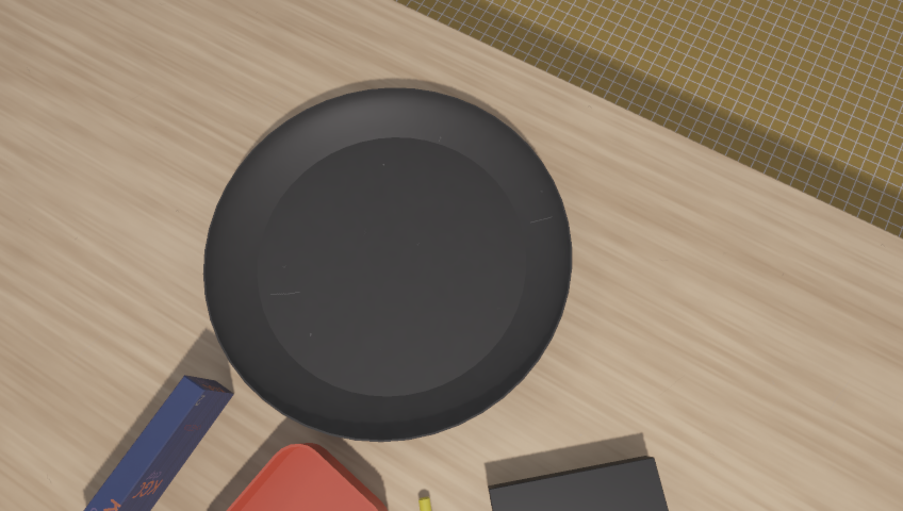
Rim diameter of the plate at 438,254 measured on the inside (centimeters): 25.3
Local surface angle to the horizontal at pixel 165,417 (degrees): 0
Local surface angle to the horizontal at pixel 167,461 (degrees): 90
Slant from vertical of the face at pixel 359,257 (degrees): 90
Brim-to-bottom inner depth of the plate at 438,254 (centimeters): 2.4
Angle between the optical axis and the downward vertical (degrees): 17
